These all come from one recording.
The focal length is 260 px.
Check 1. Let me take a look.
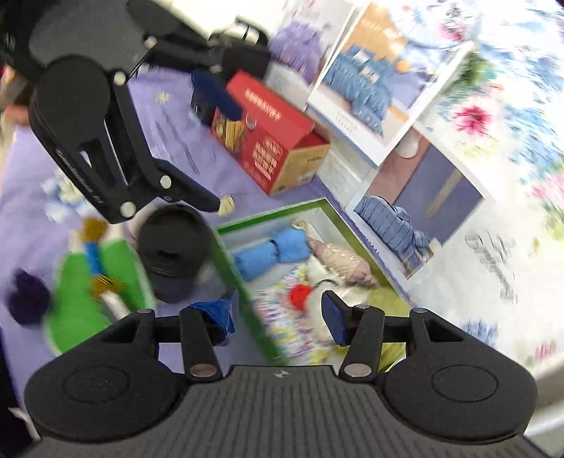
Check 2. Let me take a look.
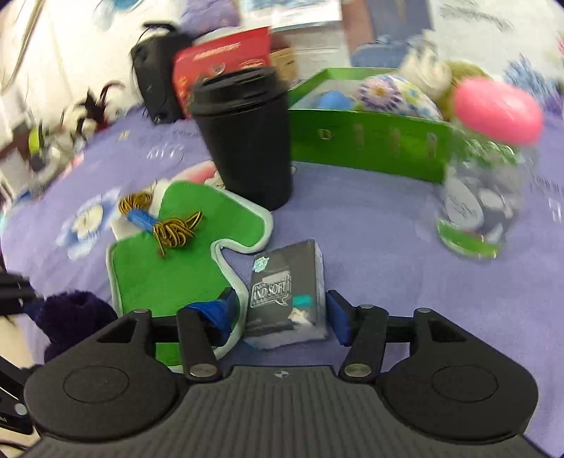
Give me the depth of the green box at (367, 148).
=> Approximately 24.8 cm.
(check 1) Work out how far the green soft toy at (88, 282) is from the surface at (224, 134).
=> Approximately 39.8 cm.
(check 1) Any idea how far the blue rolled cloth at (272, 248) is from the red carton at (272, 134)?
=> Approximately 20.1 cm.
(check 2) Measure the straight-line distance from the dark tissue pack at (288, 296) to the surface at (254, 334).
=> Approximately 2.5 cm.
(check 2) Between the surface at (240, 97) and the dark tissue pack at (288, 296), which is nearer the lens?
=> The dark tissue pack at (288, 296).
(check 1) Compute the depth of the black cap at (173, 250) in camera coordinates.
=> Approximately 23.2 cm.
